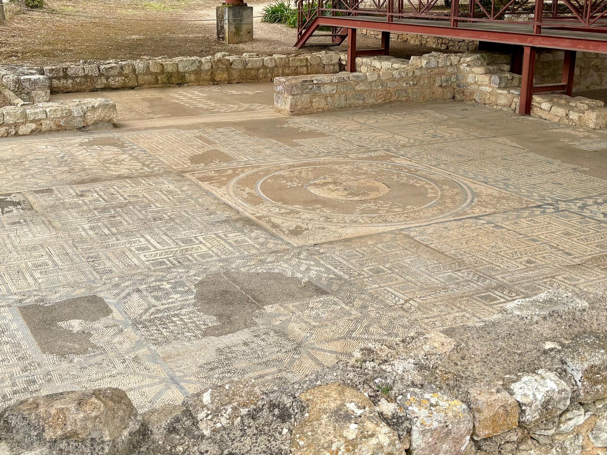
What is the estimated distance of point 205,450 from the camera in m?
2.30

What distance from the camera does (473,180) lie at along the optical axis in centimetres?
759

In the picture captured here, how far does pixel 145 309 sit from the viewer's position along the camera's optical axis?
476 centimetres

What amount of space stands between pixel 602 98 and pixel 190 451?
1191cm

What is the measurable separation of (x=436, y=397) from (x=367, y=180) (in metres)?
5.06

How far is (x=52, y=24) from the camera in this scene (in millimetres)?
17496

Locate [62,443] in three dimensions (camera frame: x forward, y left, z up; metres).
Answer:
(2.21, 0.71, -0.64)

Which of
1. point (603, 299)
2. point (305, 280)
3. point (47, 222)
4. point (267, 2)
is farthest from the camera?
point (267, 2)

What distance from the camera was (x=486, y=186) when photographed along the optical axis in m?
7.40

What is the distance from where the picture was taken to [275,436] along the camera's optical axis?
236 cm

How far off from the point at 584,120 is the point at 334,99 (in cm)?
359

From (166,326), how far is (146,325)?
125 millimetres

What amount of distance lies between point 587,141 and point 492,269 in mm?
4765

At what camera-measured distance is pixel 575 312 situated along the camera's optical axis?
3.30 meters

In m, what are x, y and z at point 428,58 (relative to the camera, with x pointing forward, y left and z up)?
(12.25, -2.11, 2.85)

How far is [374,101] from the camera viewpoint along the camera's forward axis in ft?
37.8

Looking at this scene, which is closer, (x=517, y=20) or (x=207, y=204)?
(x=207, y=204)

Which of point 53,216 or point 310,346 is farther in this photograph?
point 53,216

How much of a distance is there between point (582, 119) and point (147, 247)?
6.91 metres

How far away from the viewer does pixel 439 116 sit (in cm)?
1074

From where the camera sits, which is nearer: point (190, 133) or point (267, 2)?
point (190, 133)

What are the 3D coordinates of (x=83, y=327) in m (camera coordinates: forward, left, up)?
(4.50, 1.33, -0.61)

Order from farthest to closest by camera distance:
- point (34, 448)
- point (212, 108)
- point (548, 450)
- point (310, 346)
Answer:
point (212, 108)
point (310, 346)
point (548, 450)
point (34, 448)
